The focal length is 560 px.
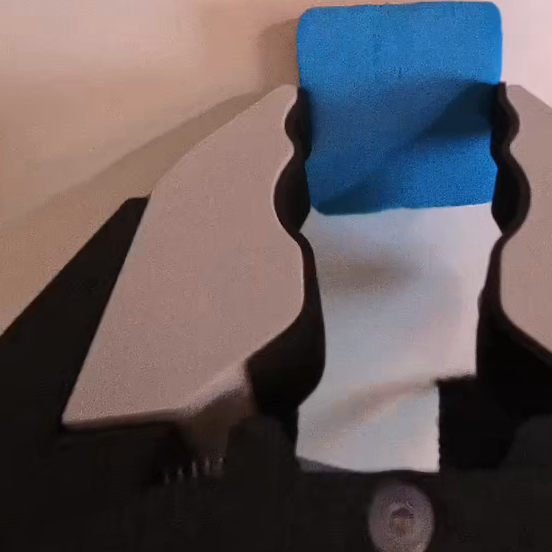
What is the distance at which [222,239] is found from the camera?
0.090 m

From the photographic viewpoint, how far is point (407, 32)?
11.6 centimetres

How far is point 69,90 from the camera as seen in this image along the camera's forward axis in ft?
0.497

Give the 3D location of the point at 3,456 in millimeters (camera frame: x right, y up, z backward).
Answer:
(-27, -17, -72)

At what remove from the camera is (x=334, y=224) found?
0.161 m

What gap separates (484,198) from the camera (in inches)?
5.19

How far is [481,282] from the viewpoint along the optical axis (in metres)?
0.165

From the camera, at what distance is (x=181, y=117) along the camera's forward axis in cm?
15.2

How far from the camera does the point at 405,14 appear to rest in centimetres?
11.5

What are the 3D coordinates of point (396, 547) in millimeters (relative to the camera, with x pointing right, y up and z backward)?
(12, -24, -58)

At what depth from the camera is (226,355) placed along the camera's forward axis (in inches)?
2.97

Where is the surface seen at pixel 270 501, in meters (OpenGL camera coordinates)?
(0.001, -0.019, -0.059)
